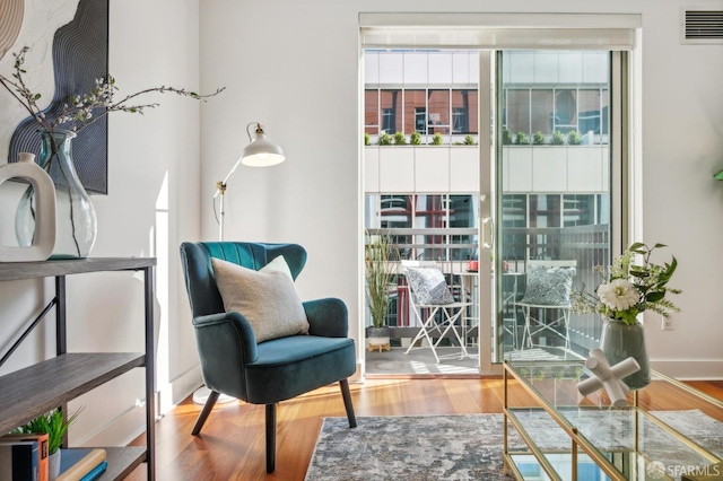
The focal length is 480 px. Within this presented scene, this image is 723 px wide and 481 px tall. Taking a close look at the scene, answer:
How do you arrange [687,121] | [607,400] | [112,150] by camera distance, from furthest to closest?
[687,121] → [112,150] → [607,400]

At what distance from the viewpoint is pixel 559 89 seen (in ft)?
11.0

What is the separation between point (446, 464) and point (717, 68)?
3.18 metres

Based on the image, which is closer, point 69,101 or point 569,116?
point 69,101

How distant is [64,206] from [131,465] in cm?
83

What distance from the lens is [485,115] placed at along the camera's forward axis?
3381 mm

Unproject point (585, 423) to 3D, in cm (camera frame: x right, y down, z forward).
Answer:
(65, 53, 139)

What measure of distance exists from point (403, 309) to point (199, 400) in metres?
2.38

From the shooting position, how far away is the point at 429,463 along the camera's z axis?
196 cm

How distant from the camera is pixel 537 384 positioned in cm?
167

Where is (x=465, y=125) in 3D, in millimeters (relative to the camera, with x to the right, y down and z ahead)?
(1141, -1252, 5250)

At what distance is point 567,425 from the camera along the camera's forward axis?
1.30 m

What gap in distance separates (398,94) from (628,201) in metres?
2.74

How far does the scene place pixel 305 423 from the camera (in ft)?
8.06

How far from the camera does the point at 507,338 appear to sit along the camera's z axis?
3375 mm

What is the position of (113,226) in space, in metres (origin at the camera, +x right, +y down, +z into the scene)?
(-1.10, -0.06, 2.13)

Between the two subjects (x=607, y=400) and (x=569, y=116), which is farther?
(x=569, y=116)

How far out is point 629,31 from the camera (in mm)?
3262

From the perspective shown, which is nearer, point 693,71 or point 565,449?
point 565,449

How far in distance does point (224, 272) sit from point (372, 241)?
2.43 meters

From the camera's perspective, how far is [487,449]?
2.08 meters

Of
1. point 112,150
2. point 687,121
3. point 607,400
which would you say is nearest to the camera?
point 607,400

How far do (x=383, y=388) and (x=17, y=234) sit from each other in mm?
2260
